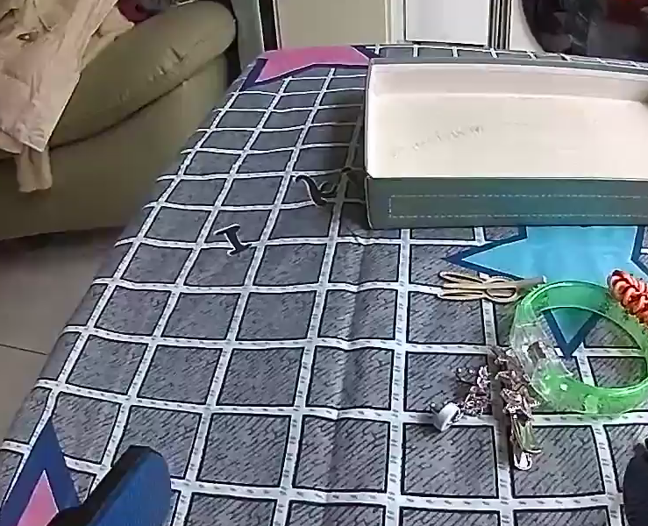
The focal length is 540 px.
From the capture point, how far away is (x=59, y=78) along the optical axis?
3.033ft

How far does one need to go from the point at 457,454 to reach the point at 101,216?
1.11 m

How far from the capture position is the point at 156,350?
26.9 centimetres

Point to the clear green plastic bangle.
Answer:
[589, 349]

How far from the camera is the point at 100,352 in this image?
269 millimetres

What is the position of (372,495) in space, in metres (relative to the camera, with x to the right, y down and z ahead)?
(0.017, 0.088, 0.191)

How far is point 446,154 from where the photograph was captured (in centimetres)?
37.3

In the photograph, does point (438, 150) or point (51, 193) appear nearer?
point (438, 150)

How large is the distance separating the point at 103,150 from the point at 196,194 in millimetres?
769

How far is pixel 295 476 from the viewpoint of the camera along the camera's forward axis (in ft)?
0.67

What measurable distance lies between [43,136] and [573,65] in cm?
92.5

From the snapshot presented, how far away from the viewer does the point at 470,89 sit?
46.0 centimetres

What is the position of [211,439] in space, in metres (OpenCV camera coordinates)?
(-0.050, 0.076, 0.223)

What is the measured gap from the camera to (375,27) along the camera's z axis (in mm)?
1120

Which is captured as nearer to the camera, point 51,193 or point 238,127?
point 238,127

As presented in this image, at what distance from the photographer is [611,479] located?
0.586 feet

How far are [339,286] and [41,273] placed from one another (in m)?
1.22

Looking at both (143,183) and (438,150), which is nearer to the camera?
(438,150)

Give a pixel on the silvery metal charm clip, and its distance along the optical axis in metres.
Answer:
[502,397], 0.213 metres
